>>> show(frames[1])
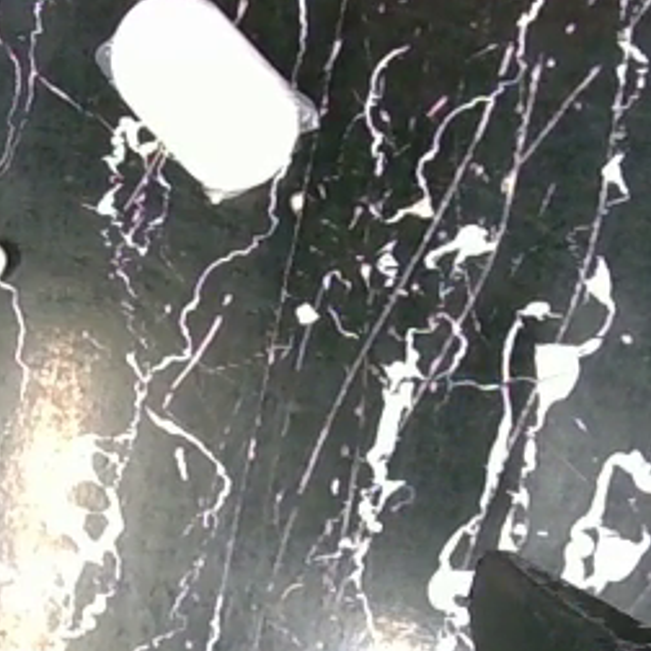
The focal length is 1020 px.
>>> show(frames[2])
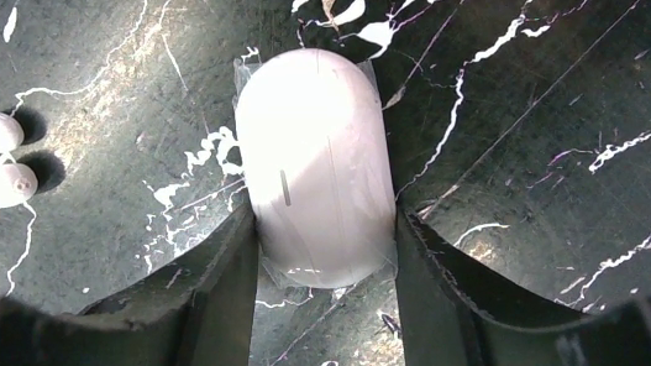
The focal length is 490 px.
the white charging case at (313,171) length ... 6.8 cm
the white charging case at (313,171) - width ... 4.1 cm
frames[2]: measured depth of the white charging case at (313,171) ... 12.9 cm
